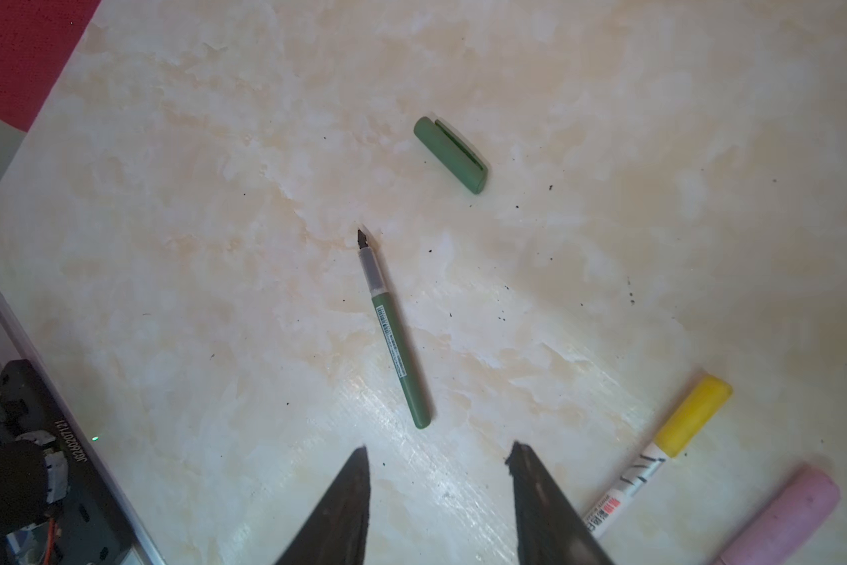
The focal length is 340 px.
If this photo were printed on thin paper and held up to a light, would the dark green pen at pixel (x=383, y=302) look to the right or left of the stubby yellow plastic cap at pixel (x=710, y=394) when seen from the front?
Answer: left
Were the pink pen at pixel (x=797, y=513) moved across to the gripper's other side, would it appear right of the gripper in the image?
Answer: no
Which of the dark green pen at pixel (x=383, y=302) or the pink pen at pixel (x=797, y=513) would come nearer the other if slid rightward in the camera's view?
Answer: the dark green pen
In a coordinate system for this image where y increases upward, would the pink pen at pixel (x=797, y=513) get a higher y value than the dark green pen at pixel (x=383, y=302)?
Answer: no
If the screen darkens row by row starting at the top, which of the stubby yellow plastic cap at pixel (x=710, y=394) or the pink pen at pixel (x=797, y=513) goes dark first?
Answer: the stubby yellow plastic cap
